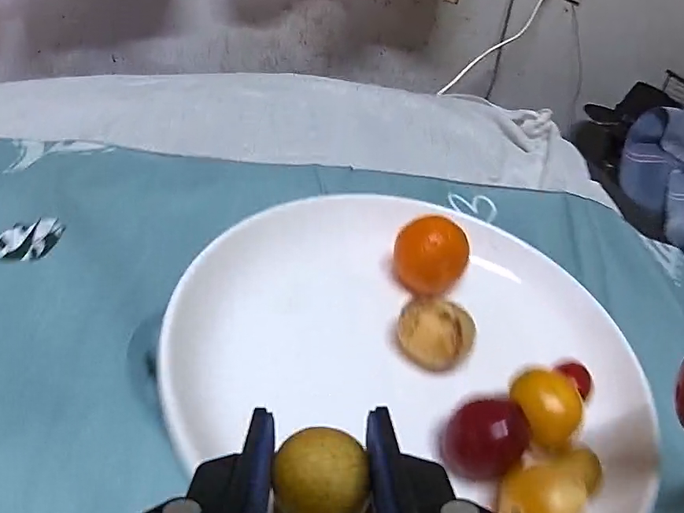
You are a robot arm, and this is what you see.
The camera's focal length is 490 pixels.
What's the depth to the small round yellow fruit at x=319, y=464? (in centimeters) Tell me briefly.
Roughly 11.2 cm.
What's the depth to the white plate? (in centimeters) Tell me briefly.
Roughly 25.4 cm.
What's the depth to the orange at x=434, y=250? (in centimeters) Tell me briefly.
Roughly 26.6 cm.
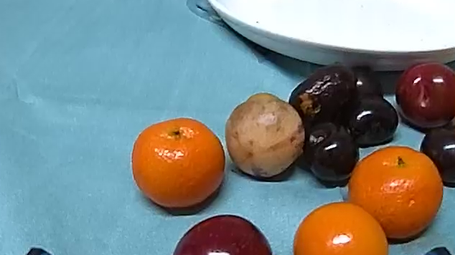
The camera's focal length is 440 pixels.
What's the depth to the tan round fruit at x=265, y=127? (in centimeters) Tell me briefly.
Roughly 21.4 cm.
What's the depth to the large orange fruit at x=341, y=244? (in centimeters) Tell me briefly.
Roughly 16.0 cm.
